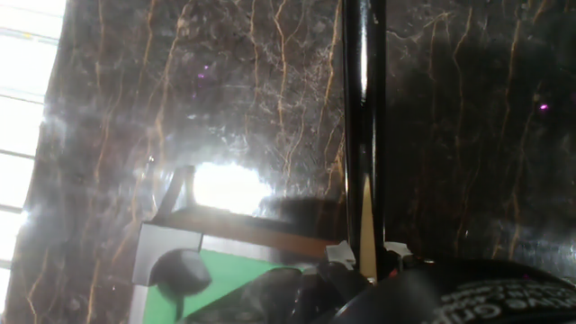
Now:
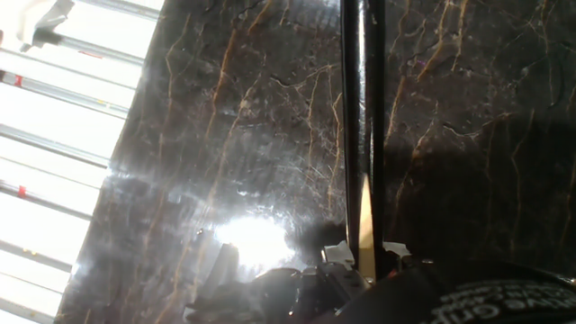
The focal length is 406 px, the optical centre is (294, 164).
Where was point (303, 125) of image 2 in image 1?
[246, 41]
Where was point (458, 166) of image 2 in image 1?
[402, 69]
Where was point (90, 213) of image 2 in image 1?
[32, 153]
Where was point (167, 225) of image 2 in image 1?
[117, 155]
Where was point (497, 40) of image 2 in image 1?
out of view
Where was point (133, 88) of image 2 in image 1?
[60, 16]
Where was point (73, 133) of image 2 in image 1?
[2, 70]
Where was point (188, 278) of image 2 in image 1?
[145, 206]
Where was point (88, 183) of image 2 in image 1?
[26, 120]
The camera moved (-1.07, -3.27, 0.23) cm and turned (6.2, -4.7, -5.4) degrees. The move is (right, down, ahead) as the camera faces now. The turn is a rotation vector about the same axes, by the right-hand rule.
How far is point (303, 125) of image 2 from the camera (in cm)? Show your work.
In image 1: (246, 41)
Lens distortion: small
Without the rotation = (246, 41) rotated by (-6.2, 4.7, 5.4) degrees = (290, 86)
Shift in y = 86 - 125 = -39 px
Pixels from centre = 86 - 164 = -78 px
Depth = (focal length * move down - pixels from centre * move ahead) / shift = (406 * (-3.27) - (-78) * 0.23) / (-39) = (-1327.62 - (-17.94)) / (-39) = -1309.68 / (-39) = 33.6 cm
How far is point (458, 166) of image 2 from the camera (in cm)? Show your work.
In image 1: (402, 69)
Lens distortion: small
Without the rotation = (402, 69) rotated by (-6.2, 4.7, 5.4) degrees = (443, 125)
Shift in y = 125 - 166 = -41 px
Pixels from centre = 125 - 164 = -39 px
Depth = (focal length * move down - pixels from centre * move ahead) / shift = (406 * (-3.27) - (-39) * 0.23) / (-41) = (-1327.62 - (-8.97)) / (-41) = -1318.65 / (-41) = 32.2 cm
